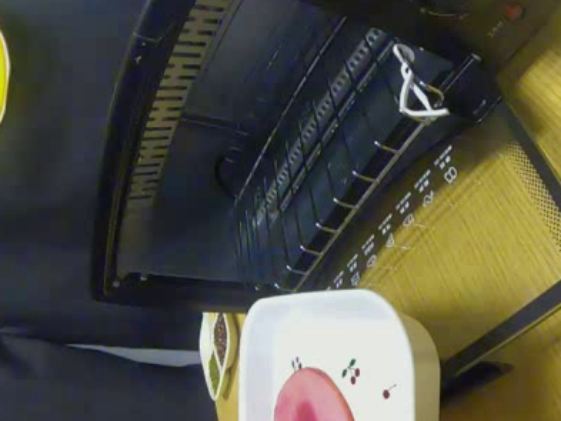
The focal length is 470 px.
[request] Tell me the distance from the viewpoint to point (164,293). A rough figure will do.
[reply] 34 centimetres
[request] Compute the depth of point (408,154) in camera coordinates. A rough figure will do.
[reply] 23 centimetres
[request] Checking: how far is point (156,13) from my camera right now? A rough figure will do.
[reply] 18 centimetres
